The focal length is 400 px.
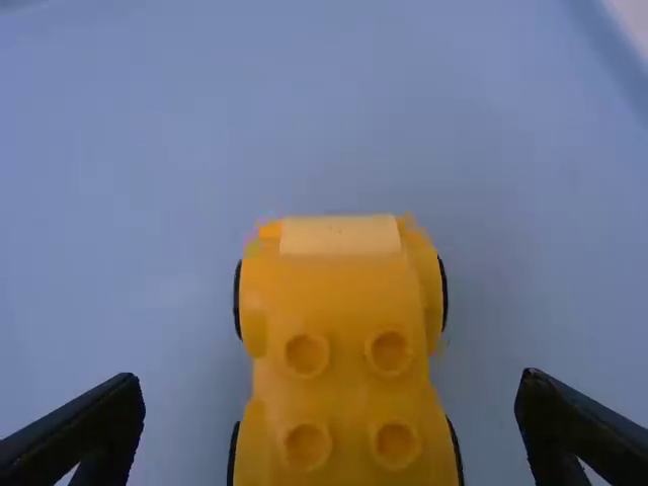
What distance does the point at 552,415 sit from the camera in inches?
3.13

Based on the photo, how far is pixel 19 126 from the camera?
0.162 m

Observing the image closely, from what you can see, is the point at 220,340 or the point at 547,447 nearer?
the point at 547,447

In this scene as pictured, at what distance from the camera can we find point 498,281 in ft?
0.475

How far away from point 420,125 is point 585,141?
0.219ft

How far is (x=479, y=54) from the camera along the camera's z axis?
0.168 metres

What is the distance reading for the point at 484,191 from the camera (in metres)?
0.153

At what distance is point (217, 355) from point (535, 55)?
0.178m

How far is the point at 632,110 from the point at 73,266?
0.758 ft

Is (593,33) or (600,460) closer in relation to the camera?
(600,460)

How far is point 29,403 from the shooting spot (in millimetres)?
137

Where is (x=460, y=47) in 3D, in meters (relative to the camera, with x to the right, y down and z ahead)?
(0.058, -0.086, 0.169)

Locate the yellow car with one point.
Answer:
[344,304]

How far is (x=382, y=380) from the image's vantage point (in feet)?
0.247

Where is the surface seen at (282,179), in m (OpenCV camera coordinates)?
(-0.017, -0.027, 0.157)

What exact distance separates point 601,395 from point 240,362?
4.97 inches

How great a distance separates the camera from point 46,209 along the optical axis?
154 millimetres
